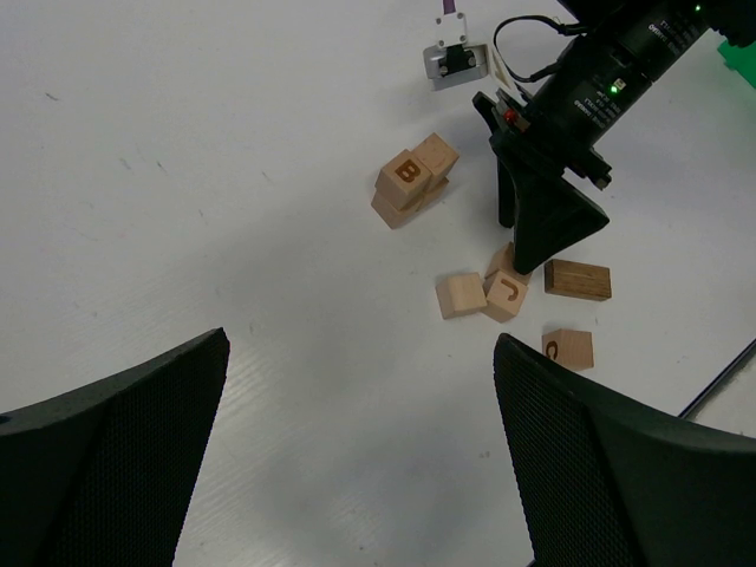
Is the small white connector at (450,30) located right or left of the gripper in the camera view?
right
If the goal is clearance from the blocks at (462,297), is the correct sideways move for the gripper right or left?
left
When the small white connector at (450,30) is moved to the blocks at (462,297), is the motion up or down in the image?
down
Would the gripper's fingertips stop short of the small white connector at (450,30) on a forward move of 7 in? Write 1 for yes and 0 for no.
1
